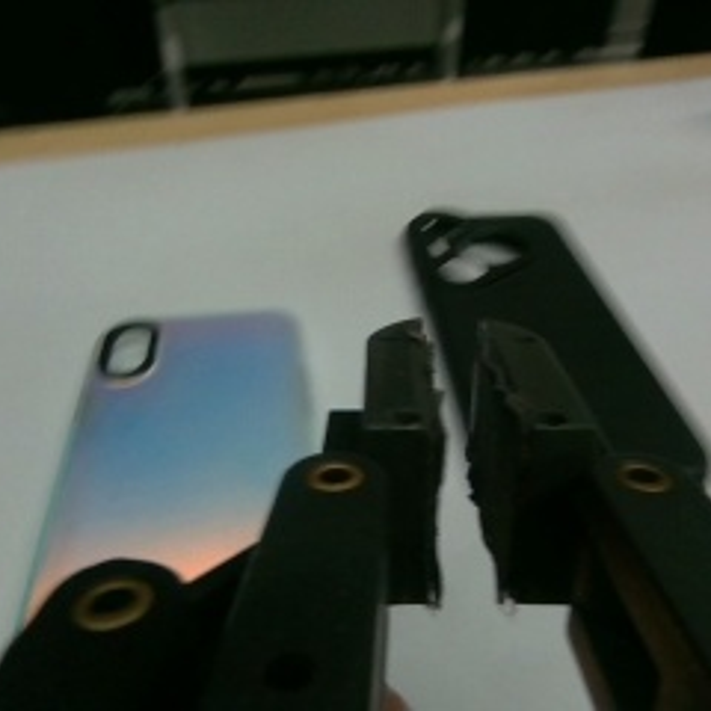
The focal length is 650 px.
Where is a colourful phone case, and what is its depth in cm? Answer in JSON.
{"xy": [194, 431], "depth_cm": 21.3}
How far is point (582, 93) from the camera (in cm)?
48.2
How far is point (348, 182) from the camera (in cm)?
35.3
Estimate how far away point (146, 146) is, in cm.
37.3
